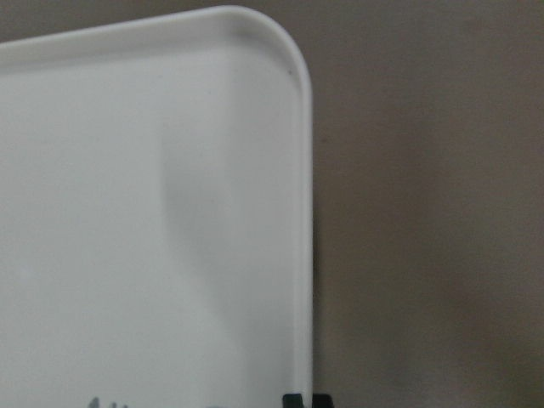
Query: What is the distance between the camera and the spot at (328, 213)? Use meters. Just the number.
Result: 0.278
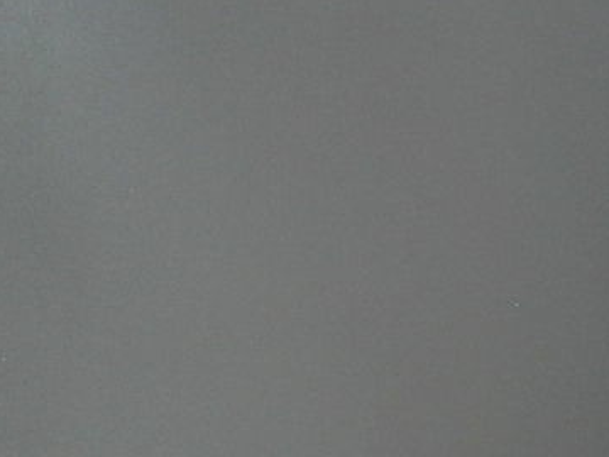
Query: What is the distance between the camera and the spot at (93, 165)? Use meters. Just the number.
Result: 0.376
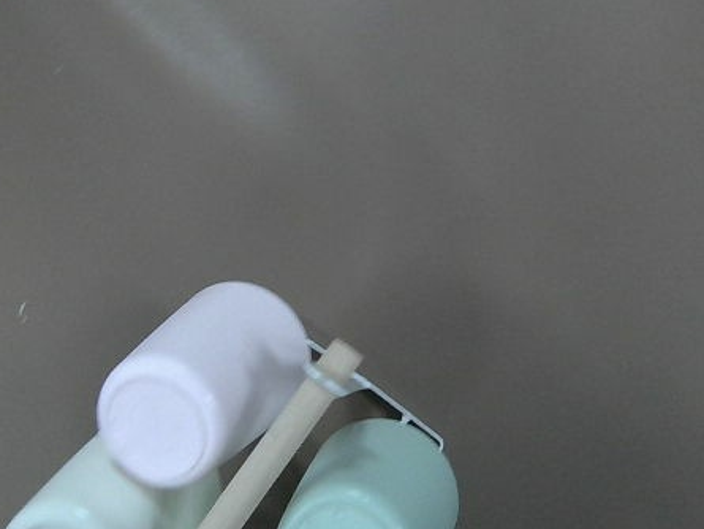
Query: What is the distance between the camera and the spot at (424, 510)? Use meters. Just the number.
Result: 0.294
